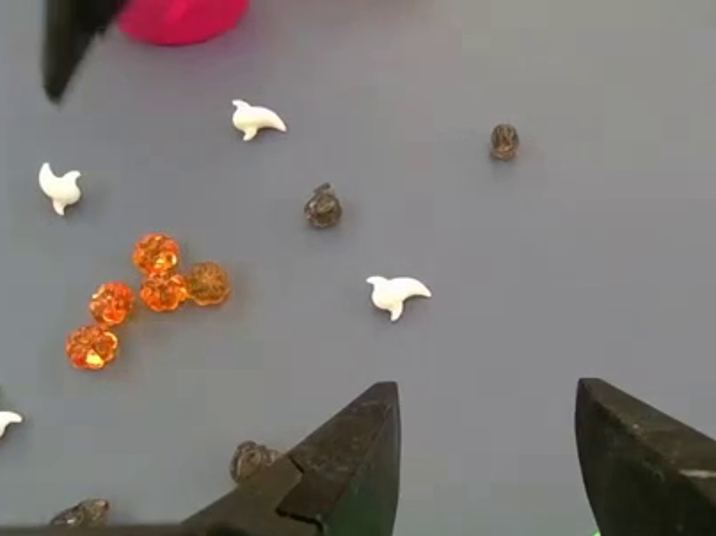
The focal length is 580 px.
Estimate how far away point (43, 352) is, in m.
0.292
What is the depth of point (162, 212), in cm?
33.4
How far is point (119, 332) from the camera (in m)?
0.299
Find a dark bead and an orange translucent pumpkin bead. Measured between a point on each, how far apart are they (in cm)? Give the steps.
Dark bead: at (324, 210), depth ≈ 32.9 cm
Orange translucent pumpkin bead: at (91, 343), depth ≈ 28.8 cm
Offset in the image plane ≈ 13.2 cm
Depth offset = 32.9 - 28.8 = 4.1 cm
Total distance = √(offset in the image plane² + depth offset²) = √(13.2² + 4.1²) = 13.8 cm
